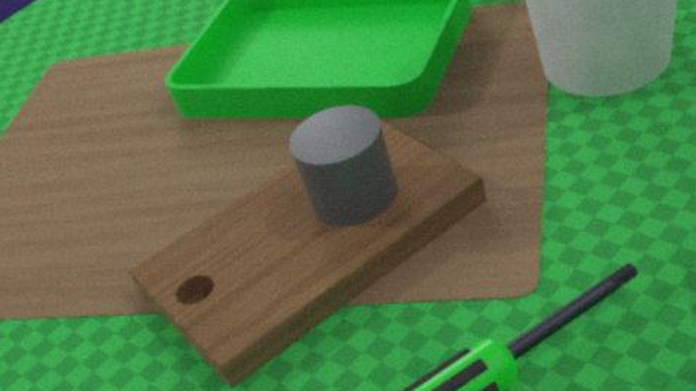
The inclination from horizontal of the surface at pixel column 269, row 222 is 0 deg.
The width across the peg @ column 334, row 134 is 3.5 centimetres.
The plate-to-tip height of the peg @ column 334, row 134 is 3.1 centimetres.
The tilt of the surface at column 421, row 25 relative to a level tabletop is 0 deg.
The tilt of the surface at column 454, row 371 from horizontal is 7 deg.
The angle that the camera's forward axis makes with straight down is 52 deg.
